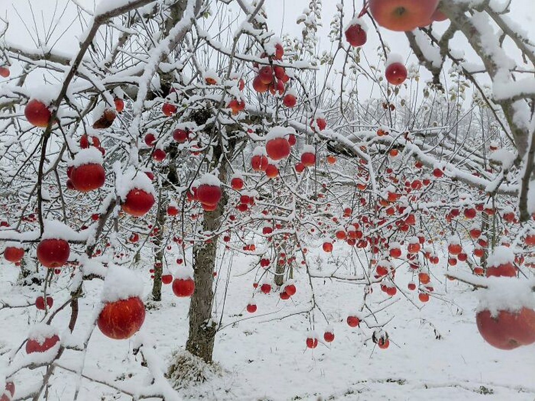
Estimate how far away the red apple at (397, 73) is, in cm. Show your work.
Endpoints: (396, 62), (396, 85)
True span: about 12.2 cm
Span in pixels = 85 - 62 = 23 px
Focal length: about 350 px
Depth = focal length * true span / span in pixels = 350 * 12.2 / 23 = 185.7 cm
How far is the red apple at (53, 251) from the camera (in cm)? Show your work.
Endpoints: (36, 251), (70, 251)
True span: about 11.3 cm
Span in pixels = 70 - 36 = 34 px
Depth = focal length * true span / span in pixels = 350 * 11.3 / 34 = 116.3 cm
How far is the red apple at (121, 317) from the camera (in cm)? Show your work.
Endpoints: (97, 317), (145, 317)
True span: about 12.9 cm
Span in pixels = 145 - 97 = 48 px
Depth = focal length * true span / span in pixels = 350 * 12.9 / 48 = 94.1 cm
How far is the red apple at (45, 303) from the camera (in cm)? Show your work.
Endpoints: (35, 302), (53, 302)
True span: about 8.5 cm
Span in pixels = 53 - 35 = 18 px
Depth = focal length * true span / span in pixels = 350 * 8.5 / 18 = 165.3 cm
